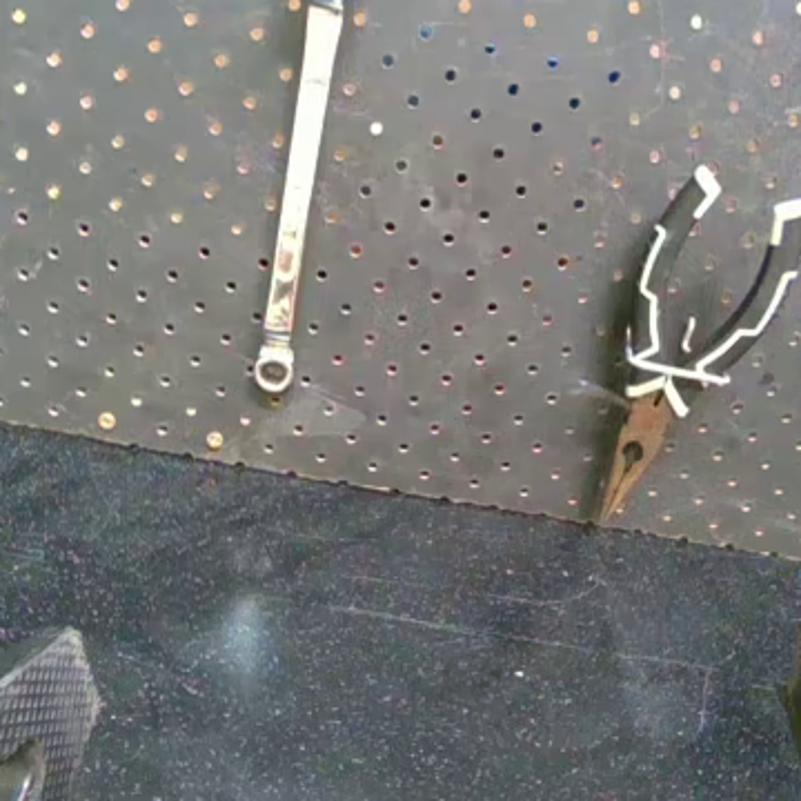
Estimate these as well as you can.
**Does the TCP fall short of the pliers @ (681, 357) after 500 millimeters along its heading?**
No.

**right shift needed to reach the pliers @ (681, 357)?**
Yes.

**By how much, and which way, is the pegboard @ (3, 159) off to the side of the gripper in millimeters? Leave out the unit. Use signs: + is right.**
-189

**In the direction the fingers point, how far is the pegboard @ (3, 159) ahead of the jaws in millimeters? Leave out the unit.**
229

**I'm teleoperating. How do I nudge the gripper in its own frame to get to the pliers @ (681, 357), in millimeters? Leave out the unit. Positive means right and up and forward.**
105, -57, 246

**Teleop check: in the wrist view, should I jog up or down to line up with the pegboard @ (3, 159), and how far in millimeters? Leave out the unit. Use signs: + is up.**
32

